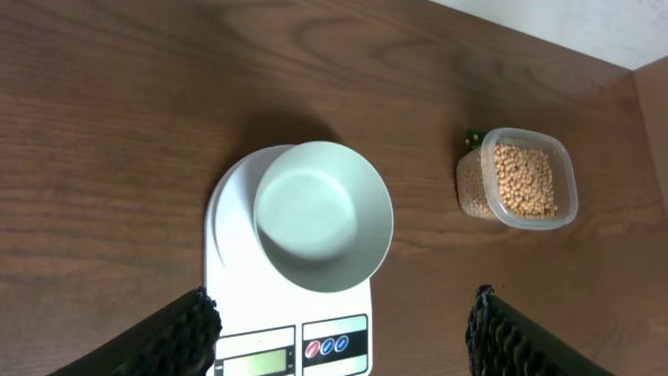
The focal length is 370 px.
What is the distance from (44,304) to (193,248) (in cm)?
10.4

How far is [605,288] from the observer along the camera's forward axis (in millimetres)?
578

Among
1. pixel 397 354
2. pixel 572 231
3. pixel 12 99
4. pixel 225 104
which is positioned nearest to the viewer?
pixel 12 99

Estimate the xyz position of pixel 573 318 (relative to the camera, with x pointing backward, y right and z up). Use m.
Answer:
(-0.527, 0.356, -0.193)

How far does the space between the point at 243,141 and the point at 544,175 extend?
1.273 ft

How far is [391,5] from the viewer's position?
479mm

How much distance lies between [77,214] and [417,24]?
1.471 ft

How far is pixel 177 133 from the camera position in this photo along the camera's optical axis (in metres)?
0.327

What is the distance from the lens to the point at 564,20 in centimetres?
57.9

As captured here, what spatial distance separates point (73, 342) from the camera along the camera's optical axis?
26.8 centimetres

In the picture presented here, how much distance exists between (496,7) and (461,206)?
0.316 m

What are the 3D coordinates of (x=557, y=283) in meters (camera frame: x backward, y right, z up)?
(-0.525, 0.329, -0.140)

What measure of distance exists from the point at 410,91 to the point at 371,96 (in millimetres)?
64

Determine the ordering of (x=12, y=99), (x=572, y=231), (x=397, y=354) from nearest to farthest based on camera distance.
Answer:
(x=12, y=99), (x=397, y=354), (x=572, y=231)

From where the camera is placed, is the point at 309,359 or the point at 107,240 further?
the point at 309,359

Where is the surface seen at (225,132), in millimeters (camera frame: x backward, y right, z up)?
(-347, -101, 53)

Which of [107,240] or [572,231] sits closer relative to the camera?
[107,240]

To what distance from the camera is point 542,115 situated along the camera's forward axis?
1.941 feet

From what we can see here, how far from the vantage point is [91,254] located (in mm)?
282

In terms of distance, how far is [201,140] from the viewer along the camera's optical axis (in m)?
0.336

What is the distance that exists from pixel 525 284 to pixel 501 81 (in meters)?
0.305

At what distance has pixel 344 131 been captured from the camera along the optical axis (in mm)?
407

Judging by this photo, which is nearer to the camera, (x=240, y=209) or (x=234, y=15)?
(x=240, y=209)
